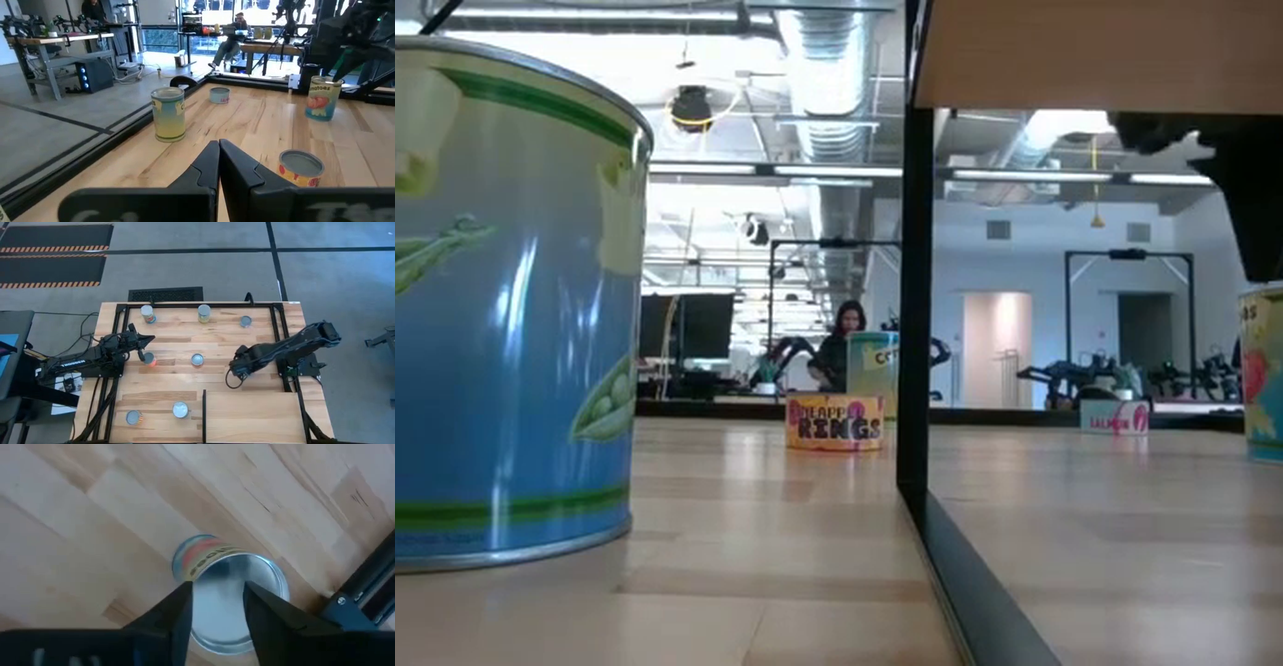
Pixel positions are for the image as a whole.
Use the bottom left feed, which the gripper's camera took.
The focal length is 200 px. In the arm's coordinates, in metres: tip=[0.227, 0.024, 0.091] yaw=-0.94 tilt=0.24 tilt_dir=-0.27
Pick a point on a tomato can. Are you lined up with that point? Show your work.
Tomato can: at (231, 597)
Going straight down, the gripper lands at: (211, 581)
Gap right in the image ≈ 0.013 m
Gap up in the image ≈ -0.012 m
Image right, in the arm's axes = (cos(yaw), sin(yaw)) = (cos(-0.94), sin(-0.94)) = (0.590, -0.808)
Image up, in the arm's axes = (-sin(yaw), cos(yaw)) = (0.808, 0.590)
Move = gap right × image right + gap up × image up = 0.013 × (0.590, -0.808) + (-0.012) × (0.808, 0.590) = (-0.002, -0.018) m
Target = tip + move = (0.227, 0.024) + (-0.002, -0.018) = (0.225, 0.006) m
Length of the move = √((-0.002)² + (-0.018)²) = 0.018 m
Lined up (within 0.02 m)? 0.018 < 0.02, so yes
